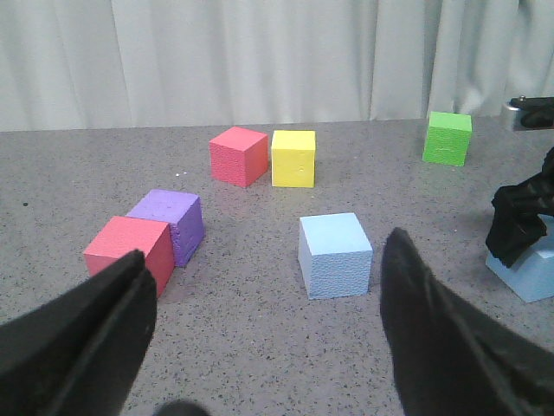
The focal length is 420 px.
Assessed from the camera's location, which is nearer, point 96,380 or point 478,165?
point 96,380

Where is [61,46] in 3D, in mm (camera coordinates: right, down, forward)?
(-360, -236, 710)

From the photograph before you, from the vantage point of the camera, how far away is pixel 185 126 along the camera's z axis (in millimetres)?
788

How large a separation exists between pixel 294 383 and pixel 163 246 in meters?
0.180

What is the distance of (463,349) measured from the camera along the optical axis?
74 mm

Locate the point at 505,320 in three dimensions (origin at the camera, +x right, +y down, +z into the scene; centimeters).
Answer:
(21.3, 12.3, 40.0)

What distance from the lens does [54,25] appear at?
69.4 centimetres

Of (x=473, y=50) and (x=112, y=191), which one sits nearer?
(x=112, y=191)

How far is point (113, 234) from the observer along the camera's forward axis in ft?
1.359

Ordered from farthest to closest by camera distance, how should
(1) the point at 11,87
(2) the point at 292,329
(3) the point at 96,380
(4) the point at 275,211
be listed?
(1) the point at 11,87 > (4) the point at 275,211 > (2) the point at 292,329 > (3) the point at 96,380

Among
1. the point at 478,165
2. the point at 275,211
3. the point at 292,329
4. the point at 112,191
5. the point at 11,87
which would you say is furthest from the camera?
the point at 11,87

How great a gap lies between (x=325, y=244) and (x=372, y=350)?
10.0 cm

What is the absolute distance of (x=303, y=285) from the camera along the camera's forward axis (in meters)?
0.441

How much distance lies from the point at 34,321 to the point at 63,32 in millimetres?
748

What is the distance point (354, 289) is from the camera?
423 mm

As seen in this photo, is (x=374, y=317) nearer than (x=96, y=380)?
No

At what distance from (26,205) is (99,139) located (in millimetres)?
209

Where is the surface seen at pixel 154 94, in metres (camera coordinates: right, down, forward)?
(-0.219, -0.167, 0.758)

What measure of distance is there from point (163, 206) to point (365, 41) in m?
0.479

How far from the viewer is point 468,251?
1.587 ft

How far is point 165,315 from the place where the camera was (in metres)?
0.408

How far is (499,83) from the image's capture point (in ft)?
2.588

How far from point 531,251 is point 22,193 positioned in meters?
0.629
